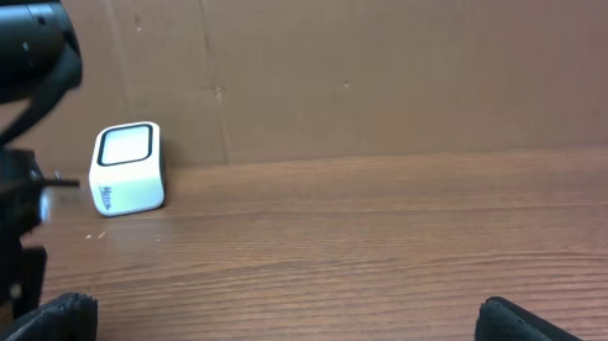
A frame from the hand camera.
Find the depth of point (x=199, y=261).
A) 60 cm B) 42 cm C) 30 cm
B
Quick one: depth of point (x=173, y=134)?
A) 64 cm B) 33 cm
A
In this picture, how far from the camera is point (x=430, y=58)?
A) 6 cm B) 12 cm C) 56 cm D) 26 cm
C
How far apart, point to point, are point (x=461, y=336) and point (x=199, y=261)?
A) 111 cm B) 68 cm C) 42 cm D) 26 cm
D
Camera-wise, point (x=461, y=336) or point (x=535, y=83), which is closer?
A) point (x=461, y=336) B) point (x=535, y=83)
A
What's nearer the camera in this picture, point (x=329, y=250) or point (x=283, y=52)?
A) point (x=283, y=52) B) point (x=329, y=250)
B
